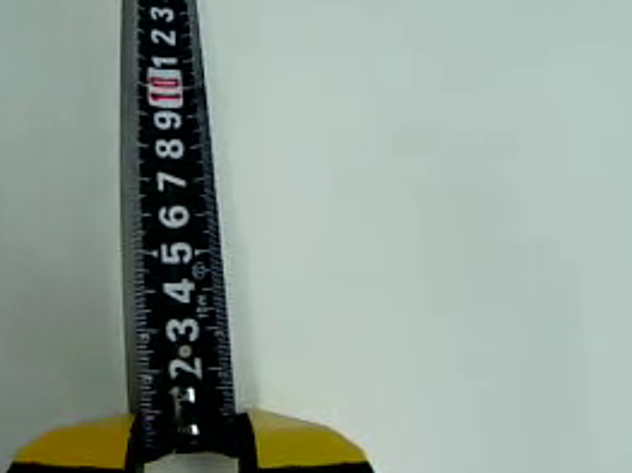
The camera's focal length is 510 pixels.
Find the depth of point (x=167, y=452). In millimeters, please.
111
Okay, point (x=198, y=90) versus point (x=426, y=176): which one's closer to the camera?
point (x=198, y=90)
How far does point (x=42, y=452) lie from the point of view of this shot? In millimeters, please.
79
